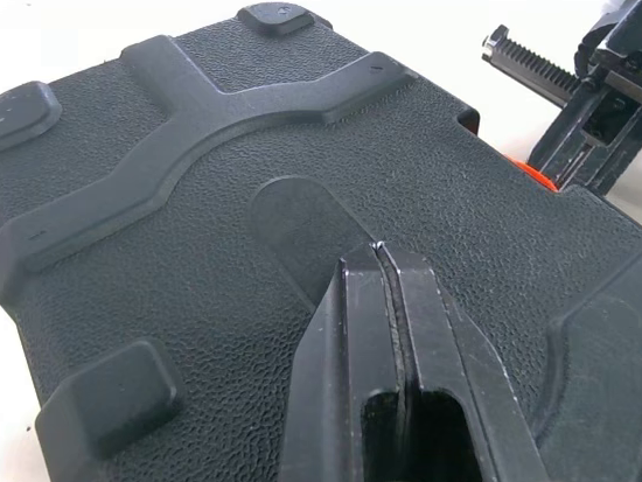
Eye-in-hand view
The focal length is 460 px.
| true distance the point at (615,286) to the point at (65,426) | 12.0 cm |
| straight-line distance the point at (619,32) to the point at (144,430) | 17.7 cm |
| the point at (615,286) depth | 10.2 cm |
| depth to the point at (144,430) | 8.9 cm |
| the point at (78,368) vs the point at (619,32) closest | The point at (78,368) |
